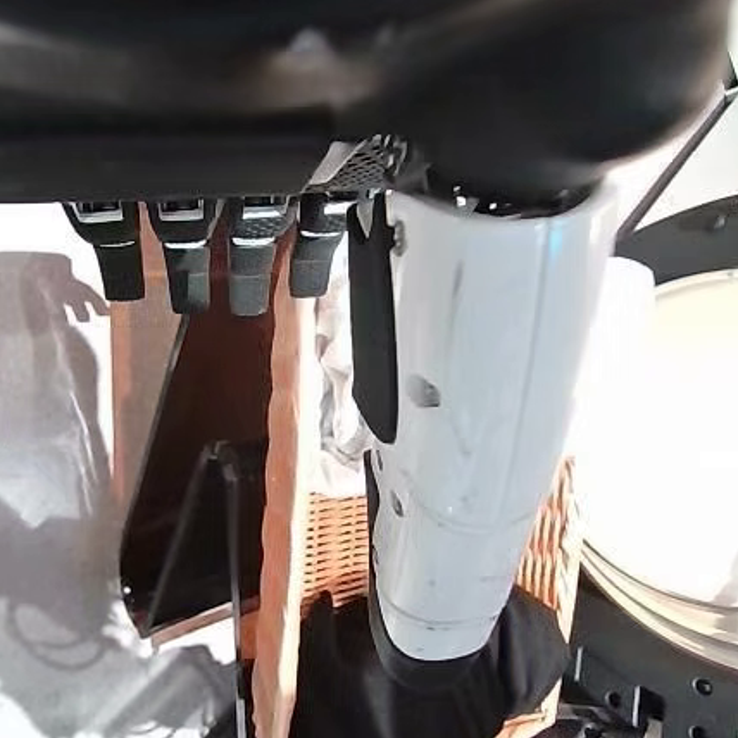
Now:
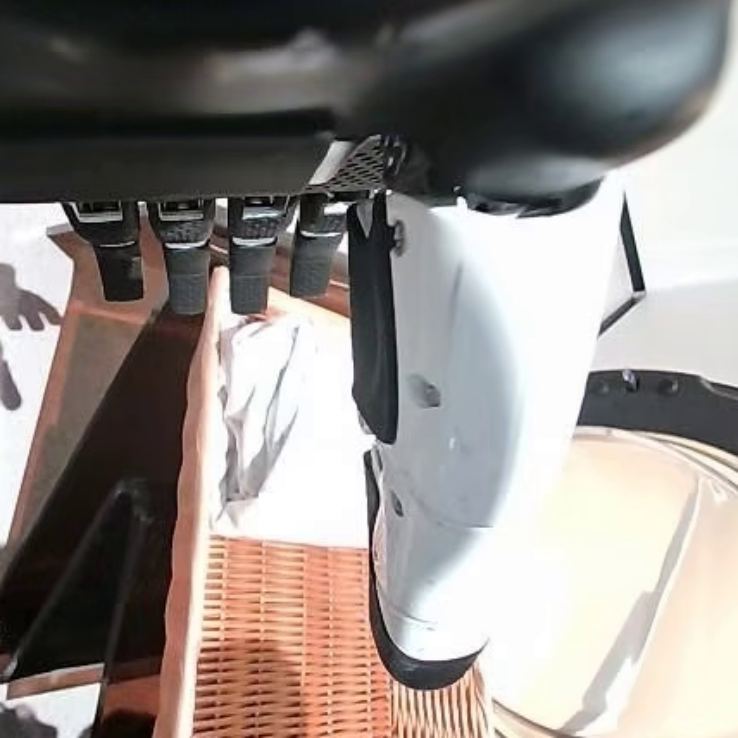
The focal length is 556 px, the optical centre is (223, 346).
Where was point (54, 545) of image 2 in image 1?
[159, 509]
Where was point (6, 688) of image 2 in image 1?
[148, 641]
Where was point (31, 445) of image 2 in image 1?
[113, 417]
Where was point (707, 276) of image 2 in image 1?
out of view
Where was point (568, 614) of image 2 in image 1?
[704, 477]
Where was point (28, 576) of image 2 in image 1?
[143, 540]
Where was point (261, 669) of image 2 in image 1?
hidden
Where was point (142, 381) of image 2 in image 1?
[202, 342]
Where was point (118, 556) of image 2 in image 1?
[220, 514]
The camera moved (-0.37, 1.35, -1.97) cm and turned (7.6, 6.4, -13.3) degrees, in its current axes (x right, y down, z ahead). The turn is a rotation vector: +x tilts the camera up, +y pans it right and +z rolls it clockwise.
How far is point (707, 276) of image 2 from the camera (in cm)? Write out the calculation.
Match in image 1: out of view, so can't triangulate
Estimated depth: about 158.9 cm
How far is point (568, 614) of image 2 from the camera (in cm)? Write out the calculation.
Match in image 1: (704, 477)
Lens distortion: small
Corrected for the turn = (704, 477) rotated by (-7.6, -6.4, 13.3) degrees = (578, 642)
Disparity in y = 642 - 614 = 28 px
Pixels from centre = 642 - 346 = 296 px
Depth = (focal length * move down - pixels from centre * move ahead) / disparity = (556 * 1.35 - 296 * (-1.97)) / 28 = (750.6 - (-583.12)) / 28 = 1333.72 / 28 = 47.6 cm
